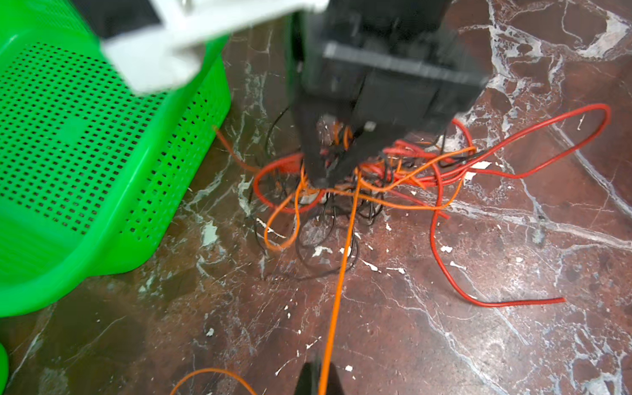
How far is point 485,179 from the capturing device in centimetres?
24.9

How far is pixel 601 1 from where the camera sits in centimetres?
30.2

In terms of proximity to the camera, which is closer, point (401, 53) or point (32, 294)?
point (401, 53)

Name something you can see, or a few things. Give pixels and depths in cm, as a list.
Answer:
- worktop (488, 359): 20.1 cm

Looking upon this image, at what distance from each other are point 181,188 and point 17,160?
19.7 centimetres

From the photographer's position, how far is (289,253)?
0.244m

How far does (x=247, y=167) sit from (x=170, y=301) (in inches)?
5.07

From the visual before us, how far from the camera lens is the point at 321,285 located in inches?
9.14

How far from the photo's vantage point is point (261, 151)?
28.2 centimetres

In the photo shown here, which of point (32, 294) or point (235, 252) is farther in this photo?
point (235, 252)

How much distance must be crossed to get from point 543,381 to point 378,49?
0.782ft

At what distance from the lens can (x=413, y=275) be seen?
8.95 inches

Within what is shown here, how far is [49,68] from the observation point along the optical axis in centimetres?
34.4

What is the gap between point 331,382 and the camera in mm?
80

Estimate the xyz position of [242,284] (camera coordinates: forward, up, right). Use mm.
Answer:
(240, -69, -62)

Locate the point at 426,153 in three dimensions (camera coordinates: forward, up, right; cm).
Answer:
(26.3, 3.7, 10.1)

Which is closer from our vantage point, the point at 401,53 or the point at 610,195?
the point at 401,53

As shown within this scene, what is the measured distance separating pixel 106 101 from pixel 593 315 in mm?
479
